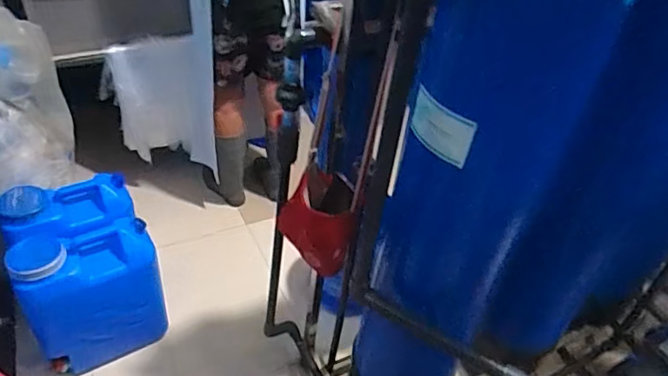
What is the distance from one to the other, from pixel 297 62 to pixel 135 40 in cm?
94.8

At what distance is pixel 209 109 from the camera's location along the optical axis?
6.197ft

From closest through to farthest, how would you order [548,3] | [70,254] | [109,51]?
[548,3]
[70,254]
[109,51]

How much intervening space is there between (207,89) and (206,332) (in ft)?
2.654

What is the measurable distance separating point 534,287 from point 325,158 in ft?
2.158

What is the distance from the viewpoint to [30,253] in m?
1.249

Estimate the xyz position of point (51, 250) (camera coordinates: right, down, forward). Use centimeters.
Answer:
(-69.6, 15.3, 128.8)

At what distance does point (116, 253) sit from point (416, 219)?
30.60 inches

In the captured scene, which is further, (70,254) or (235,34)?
(235,34)

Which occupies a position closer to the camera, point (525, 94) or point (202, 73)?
point (525, 94)

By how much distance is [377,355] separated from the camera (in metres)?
1.452

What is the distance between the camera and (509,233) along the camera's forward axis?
962 mm

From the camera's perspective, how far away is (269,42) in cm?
153.1

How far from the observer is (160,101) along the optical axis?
1824 millimetres

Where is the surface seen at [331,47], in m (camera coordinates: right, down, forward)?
(-0.004, -0.259, 0.965)

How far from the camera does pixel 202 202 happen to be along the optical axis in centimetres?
207.0

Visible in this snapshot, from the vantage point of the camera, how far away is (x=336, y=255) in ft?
3.630

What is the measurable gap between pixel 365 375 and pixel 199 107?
1.071 meters

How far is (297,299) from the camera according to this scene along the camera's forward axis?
1.685 m

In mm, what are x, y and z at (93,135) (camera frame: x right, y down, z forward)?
(-870, -190, 1890)

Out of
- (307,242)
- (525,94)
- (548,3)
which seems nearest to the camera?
(548,3)

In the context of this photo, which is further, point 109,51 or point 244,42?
point 109,51

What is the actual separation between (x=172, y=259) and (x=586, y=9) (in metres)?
1.476
